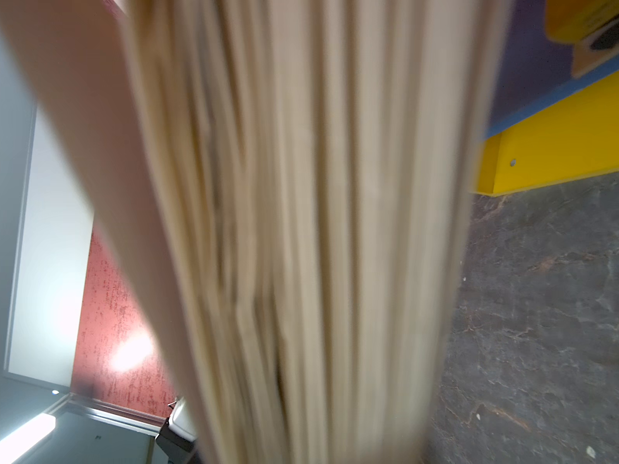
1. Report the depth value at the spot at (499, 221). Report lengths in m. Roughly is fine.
0.41 meters
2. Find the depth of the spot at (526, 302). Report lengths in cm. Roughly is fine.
35 centimeters
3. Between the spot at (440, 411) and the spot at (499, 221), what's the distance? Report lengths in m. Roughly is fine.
0.31 meters
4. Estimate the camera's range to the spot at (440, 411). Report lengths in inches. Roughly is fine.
19 inches
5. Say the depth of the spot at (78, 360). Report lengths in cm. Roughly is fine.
76 centimeters
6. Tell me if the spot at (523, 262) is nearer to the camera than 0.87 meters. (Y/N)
Y
